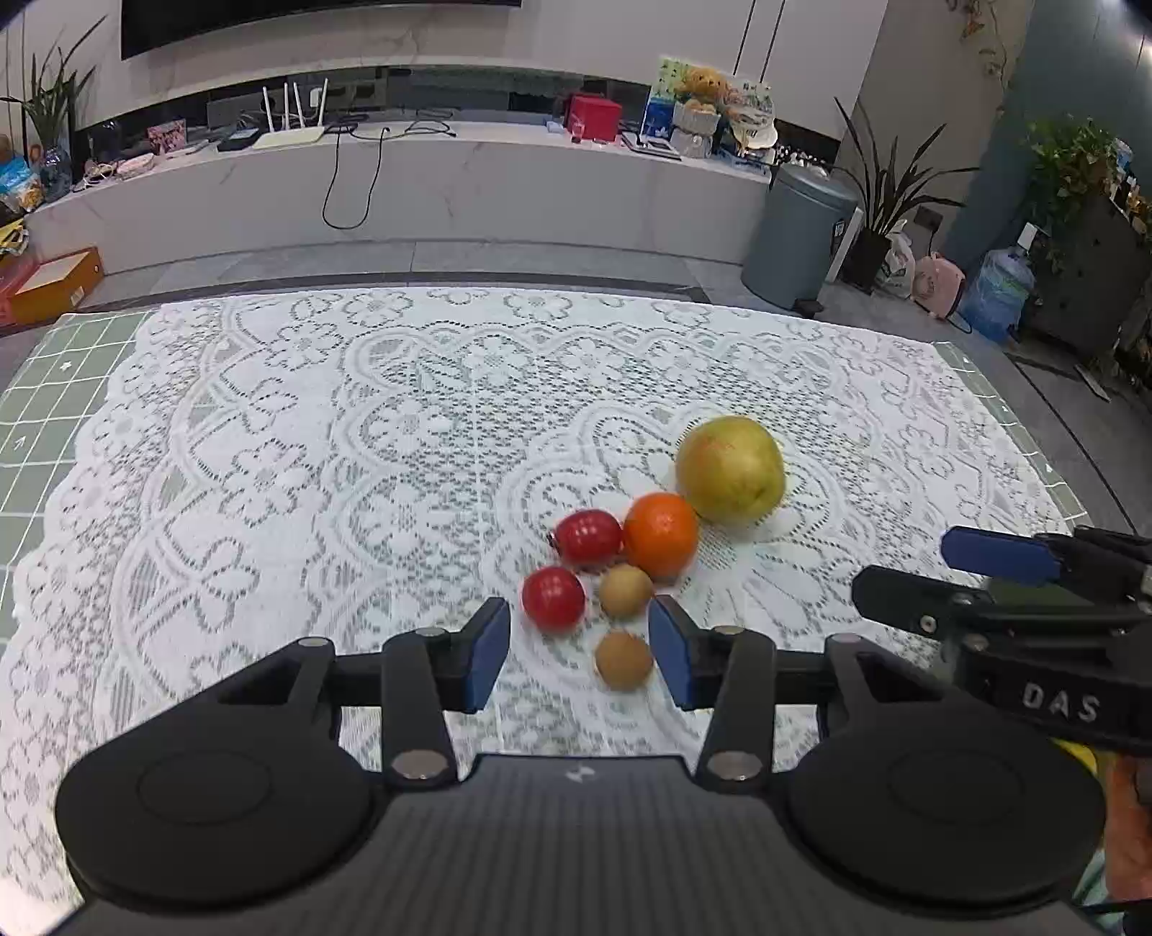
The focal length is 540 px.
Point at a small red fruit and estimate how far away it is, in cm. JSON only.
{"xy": [554, 592], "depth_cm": 25.1}
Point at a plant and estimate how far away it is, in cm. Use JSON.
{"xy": [890, 196], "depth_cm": 149.3}
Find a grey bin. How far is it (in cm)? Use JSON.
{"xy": [810, 209], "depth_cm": 123.5}
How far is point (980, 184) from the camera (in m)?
1.599
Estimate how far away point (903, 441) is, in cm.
42.8
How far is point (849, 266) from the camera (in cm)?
170.7
